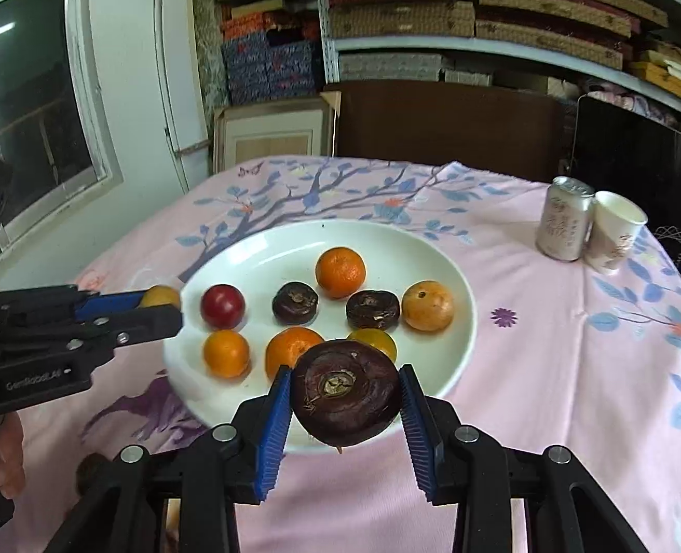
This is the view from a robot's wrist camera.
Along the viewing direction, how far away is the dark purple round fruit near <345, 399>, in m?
0.103 m

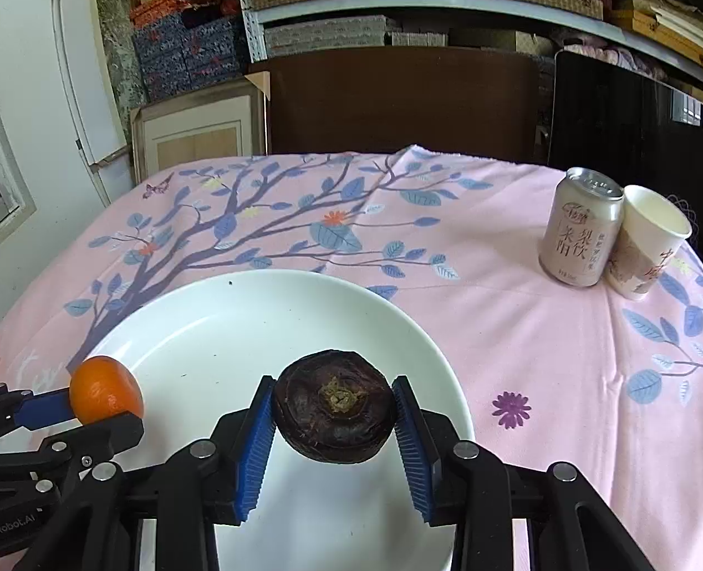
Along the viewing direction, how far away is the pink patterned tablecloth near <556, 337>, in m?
0.217 m

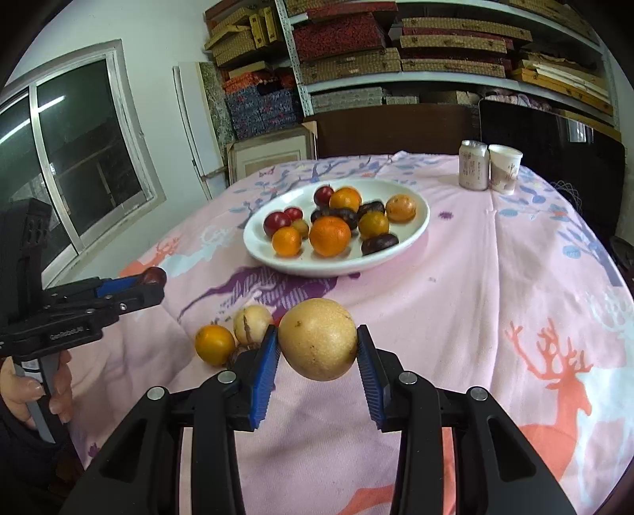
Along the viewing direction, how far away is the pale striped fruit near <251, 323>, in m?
0.202 m

